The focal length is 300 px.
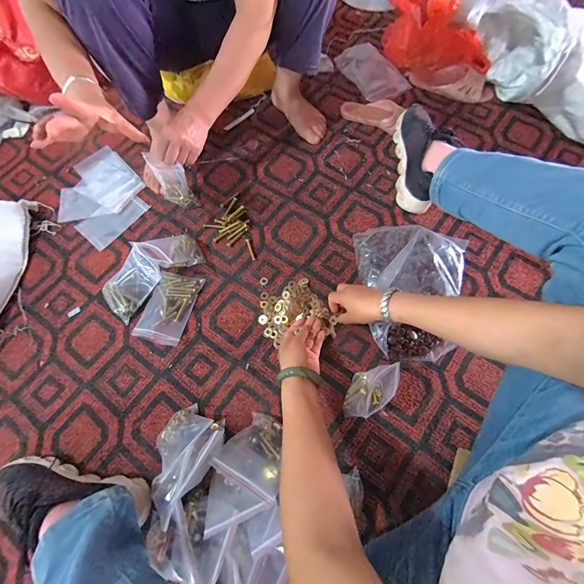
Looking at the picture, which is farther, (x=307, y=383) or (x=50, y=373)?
(x=50, y=373)

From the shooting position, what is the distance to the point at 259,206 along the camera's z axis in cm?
68.6

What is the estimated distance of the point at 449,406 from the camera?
1.742ft

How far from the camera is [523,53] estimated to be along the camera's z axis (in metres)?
0.709

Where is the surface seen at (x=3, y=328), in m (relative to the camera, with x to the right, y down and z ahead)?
(-0.591, 0.074, 0.609)

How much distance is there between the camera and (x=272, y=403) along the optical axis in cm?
54.2

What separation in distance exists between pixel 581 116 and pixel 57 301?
47.76 inches

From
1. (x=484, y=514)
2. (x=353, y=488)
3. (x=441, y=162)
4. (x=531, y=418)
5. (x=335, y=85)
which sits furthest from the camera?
(x=335, y=85)

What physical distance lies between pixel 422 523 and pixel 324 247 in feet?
1.591

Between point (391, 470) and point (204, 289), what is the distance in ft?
1.583

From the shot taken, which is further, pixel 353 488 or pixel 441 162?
pixel 441 162

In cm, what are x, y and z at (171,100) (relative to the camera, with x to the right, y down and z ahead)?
(-31.9, -50.8, 78.9)

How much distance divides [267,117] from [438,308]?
2.153ft

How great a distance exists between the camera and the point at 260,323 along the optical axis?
23.37 inches

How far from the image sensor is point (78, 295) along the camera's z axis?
2.097 feet

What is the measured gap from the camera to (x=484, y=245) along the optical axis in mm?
633

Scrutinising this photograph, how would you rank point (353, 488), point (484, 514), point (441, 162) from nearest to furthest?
point (484, 514) < point (353, 488) < point (441, 162)

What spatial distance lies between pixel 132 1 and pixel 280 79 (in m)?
0.325

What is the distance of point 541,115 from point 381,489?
92.9cm

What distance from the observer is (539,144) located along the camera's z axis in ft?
2.370

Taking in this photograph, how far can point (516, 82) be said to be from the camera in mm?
738

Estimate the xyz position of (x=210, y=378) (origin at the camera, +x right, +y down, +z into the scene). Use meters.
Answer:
(-0.154, 0.163, 0.561)
